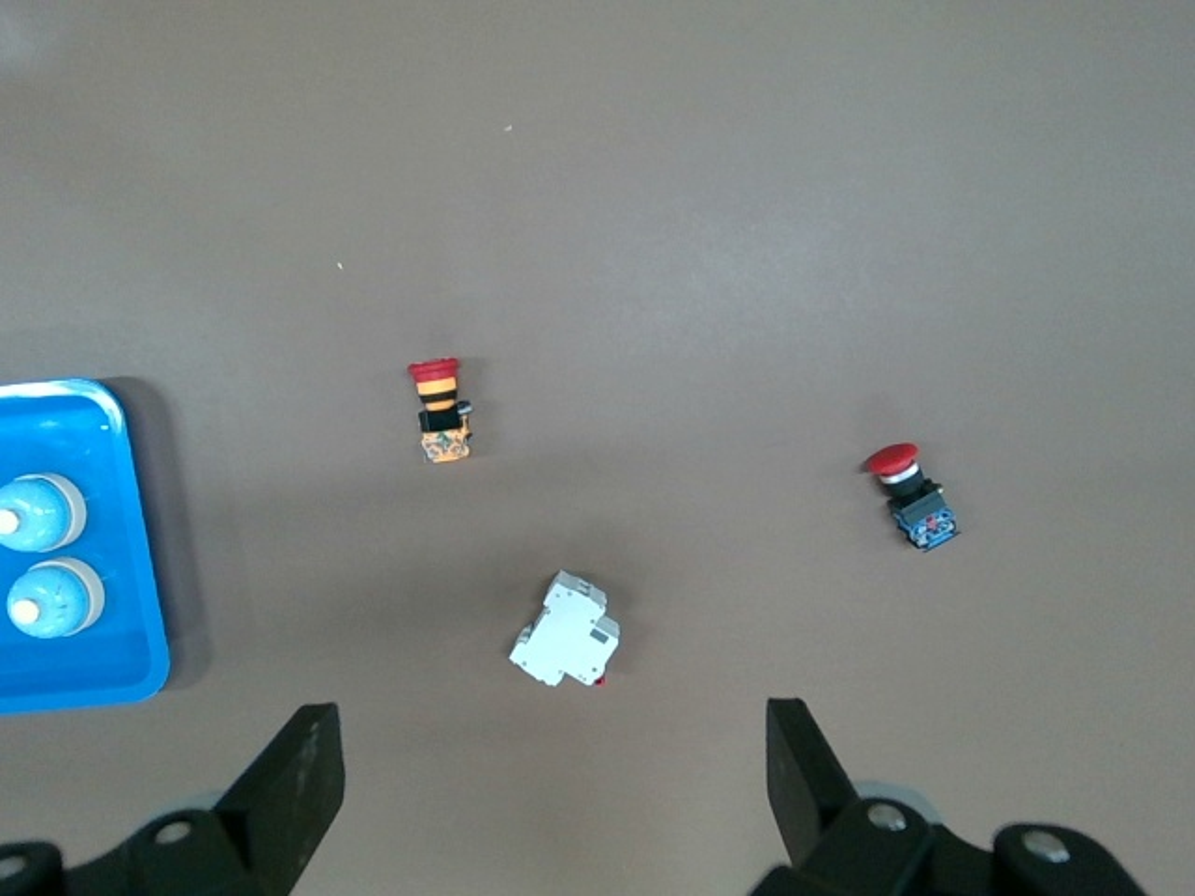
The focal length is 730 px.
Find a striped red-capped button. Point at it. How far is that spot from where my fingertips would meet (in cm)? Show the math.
Where the fingertips would meet: at (554, 713), depth ≈ 16.4 cm
Striped red-capped button: at (889, 462), depth ≈ 53.8 cm
Ahead = object depth - fingertip depth = 53.8 - 16.4 = 37.4 cm
Right of the fingertips ≈ 22.6 cm
Down from the fingertips ≈ -5.1 cm
Distance = sqrt(ahead^2 + right^2 + down^2) = sqrt(37.4^2 + 22.6^2 + (-5.1)^2) = 44.0 cm
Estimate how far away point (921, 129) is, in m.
0.530
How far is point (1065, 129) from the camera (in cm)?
52.6
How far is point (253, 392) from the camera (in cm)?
57.4
